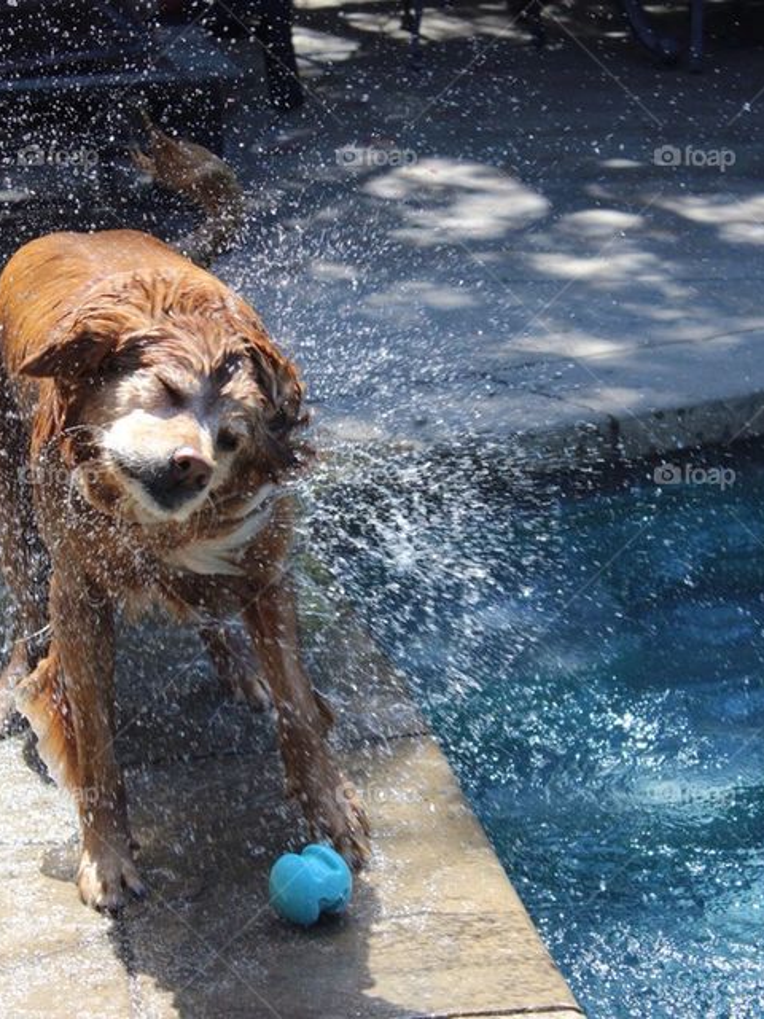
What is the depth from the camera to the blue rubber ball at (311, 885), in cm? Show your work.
Edge pixels: (268, 885), (353, 885)
Real size parallel to the image plane ≈ 14.6 cm
Apparent size = 353 - 268 = 85 px
Focal length ≈ 1800 px
Depth = focal length · real size / apparent size = 1800 · 14.6 / 85 = 309.2 cm
